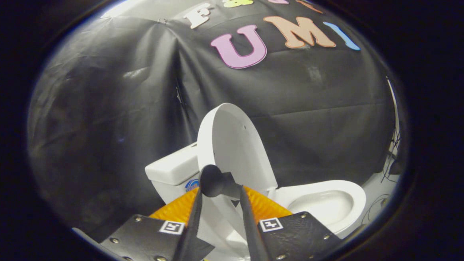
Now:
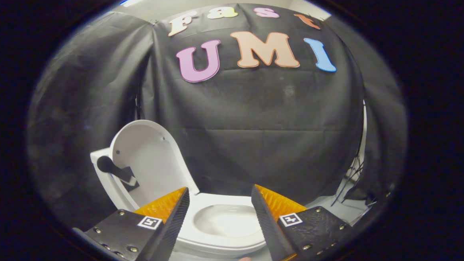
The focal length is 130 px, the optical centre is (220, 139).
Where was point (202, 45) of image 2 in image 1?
[238, 30]
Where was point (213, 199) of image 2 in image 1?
[298, 190]
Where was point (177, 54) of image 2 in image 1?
[212, 43]
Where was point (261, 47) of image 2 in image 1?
[297, 29]
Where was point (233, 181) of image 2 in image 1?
[306, 168]
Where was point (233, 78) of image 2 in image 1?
[283, 59]
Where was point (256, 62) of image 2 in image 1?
[302, 43]
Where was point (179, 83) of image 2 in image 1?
[224, 72]
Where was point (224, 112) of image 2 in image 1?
[287, 94]
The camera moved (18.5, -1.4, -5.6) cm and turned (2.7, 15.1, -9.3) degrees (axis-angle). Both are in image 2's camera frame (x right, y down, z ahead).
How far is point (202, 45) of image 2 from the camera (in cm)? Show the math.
Same point in image 1: (238, 30)
Lens distortion: too large to triangulate
Estimated depth ≈ 60.4 cm
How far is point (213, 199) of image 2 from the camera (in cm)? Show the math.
Same point in image 1: (298, 190)
Lens distortion: too large to triangulate
Estimated depth ≈ 52.6 cm
